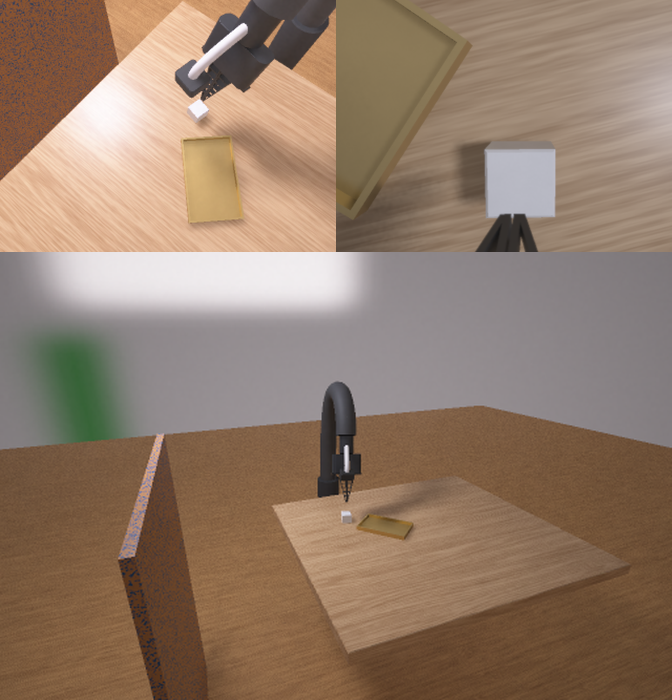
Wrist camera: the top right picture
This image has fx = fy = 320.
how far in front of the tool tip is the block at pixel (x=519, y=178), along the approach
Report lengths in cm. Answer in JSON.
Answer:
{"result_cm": 3.8}
